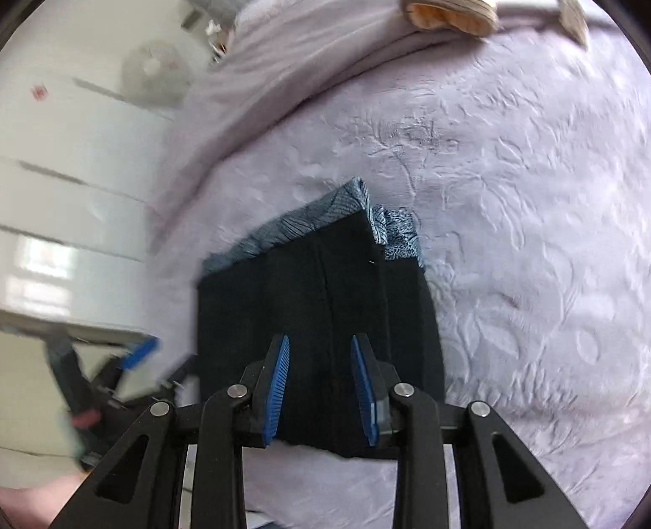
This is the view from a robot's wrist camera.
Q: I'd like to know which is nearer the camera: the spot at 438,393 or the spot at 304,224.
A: spot at 438,393
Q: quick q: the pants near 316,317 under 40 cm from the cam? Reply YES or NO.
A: YES.
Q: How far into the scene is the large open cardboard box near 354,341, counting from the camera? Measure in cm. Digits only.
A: No large open cardboard box in view.
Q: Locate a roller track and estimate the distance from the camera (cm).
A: No roller track in this image.
